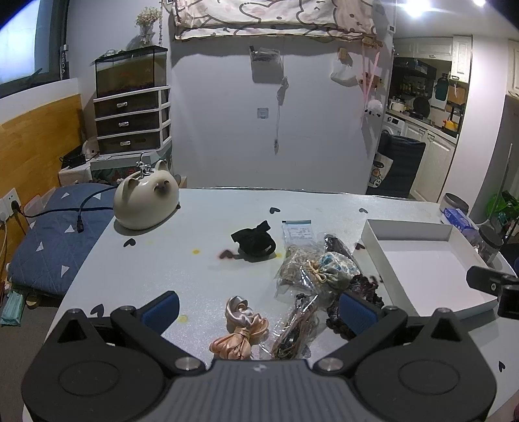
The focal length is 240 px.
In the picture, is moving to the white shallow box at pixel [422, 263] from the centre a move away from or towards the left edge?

away from

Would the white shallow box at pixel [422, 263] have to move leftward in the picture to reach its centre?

yes

